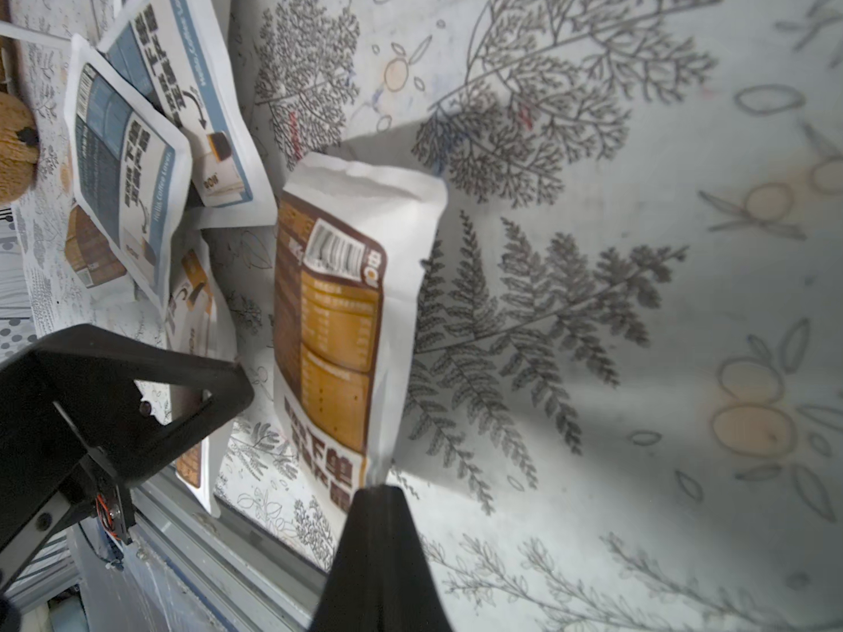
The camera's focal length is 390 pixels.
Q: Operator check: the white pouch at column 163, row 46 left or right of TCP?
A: left
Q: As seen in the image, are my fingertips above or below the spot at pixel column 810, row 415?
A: below
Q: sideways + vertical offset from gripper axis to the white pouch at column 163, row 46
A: 0.087 metres to the left and 0.100 metres up
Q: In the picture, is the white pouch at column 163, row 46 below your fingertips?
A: no
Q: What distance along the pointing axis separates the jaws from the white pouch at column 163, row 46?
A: 0.113 metres
